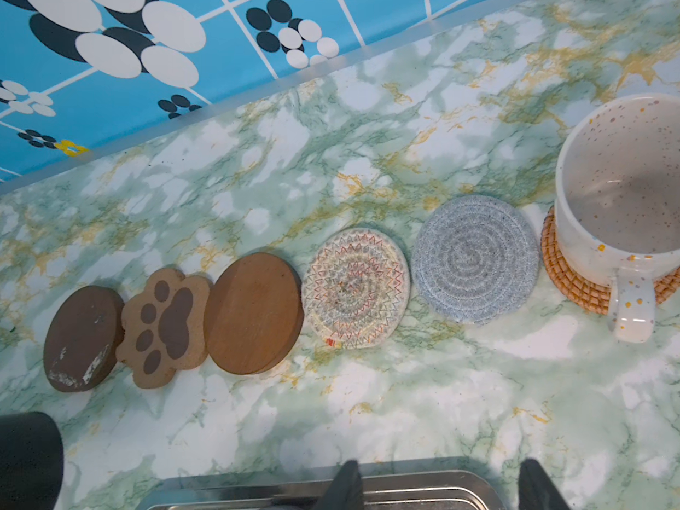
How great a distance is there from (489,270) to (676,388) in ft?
0.495

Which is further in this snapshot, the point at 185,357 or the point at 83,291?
the point at 83,291

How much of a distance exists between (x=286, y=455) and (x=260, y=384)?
0.214ft

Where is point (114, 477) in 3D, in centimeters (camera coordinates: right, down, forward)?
(-21.2, 20.5, 41.5)

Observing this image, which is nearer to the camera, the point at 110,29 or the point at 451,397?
the point at 451,397

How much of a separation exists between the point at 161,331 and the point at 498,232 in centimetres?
35.6

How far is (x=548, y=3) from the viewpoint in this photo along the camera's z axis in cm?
32.9

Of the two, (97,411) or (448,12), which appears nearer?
(448,12)

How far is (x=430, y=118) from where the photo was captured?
35.5 centimetres

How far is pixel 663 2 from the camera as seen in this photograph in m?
0.276

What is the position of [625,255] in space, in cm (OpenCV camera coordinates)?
(14.4, 0.0, 15.8)

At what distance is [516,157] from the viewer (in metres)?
0.301

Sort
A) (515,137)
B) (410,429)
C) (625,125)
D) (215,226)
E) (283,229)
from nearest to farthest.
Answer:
(625,125), (410,429), (515,137), (283,229), (215,226)

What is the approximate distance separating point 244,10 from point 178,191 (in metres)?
0.201

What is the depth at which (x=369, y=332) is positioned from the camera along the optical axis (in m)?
0.317

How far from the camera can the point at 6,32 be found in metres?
0.487

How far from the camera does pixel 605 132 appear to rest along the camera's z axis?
0.195 metres

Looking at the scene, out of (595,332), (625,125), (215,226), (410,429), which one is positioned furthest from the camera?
(215,226)

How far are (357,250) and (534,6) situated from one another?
0.927 feet

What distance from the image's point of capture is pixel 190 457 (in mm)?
378

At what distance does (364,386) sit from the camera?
0.312m

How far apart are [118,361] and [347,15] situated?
0.429 m

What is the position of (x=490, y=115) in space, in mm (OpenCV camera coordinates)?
(141, -121, 325)
